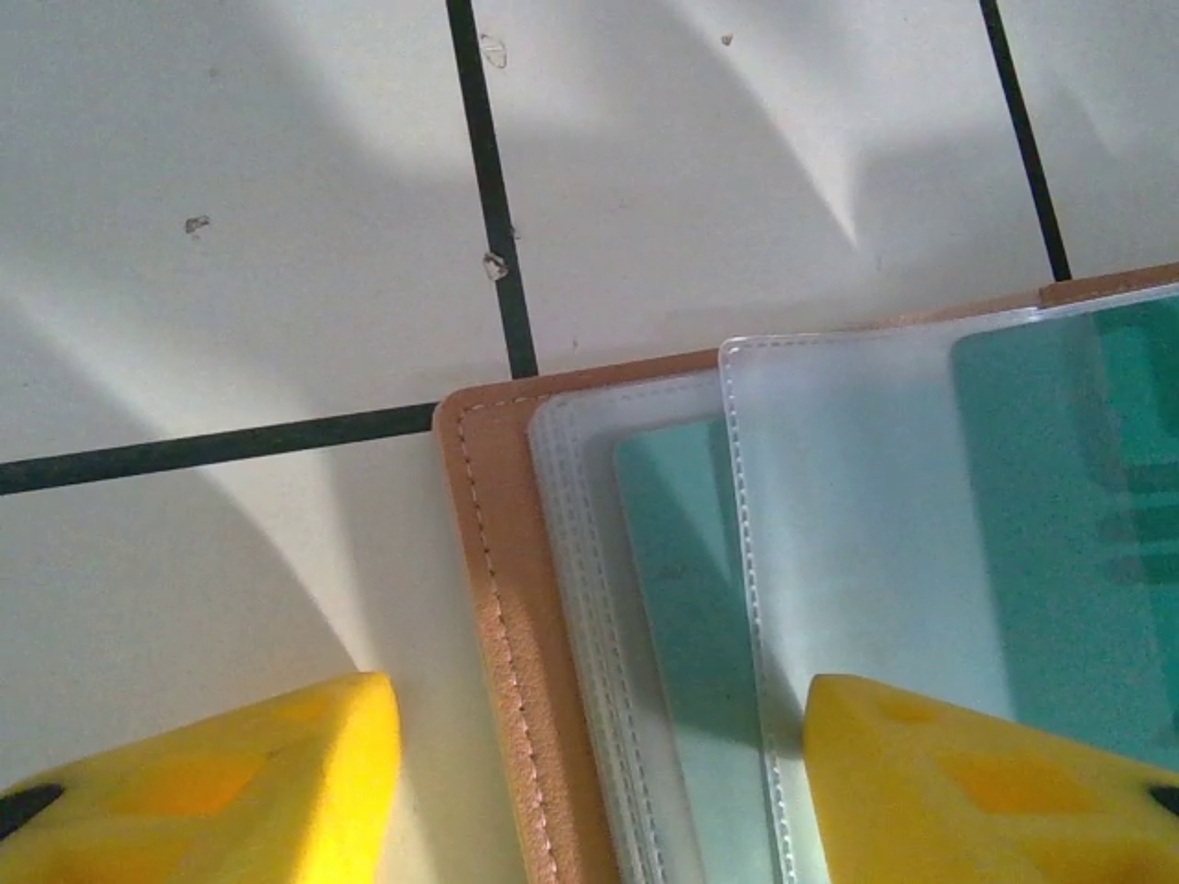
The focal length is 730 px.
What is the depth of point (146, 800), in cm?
6.7
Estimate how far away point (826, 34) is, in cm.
12.7
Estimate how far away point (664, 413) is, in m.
0.102
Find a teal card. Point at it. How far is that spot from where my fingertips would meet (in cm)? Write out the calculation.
Where the fingertips would meet: at (596, 711), depth ~ 9.4 cm
Teal card: at (673, 470), depth ~ 9.9 cm
Ahead = object depth - fingertip depth = 9.9 - 9.4 = 0.5 cm
Right of the fingertips ~ 1.0 cm
Down from the fingertips ~ -3.1 cm
Total distance = sqrt(ahead**2 + right**2 + down**2) = sqrt(0.5**2 + 1.0**2 + (-3.1)**2) = 3.3 cm
